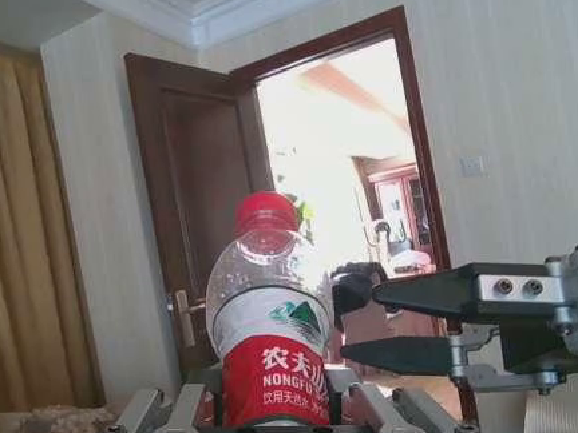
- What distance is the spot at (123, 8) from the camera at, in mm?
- That's 2407 millimeters.
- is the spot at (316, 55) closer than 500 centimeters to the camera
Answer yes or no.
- Yes.
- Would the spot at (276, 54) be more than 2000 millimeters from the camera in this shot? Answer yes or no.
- Yes.
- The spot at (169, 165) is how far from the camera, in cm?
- 224.3 centimeters.
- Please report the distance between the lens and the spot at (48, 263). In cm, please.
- Roughly 269.3 centimeters.
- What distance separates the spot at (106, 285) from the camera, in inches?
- I'd say 90.9 inches.
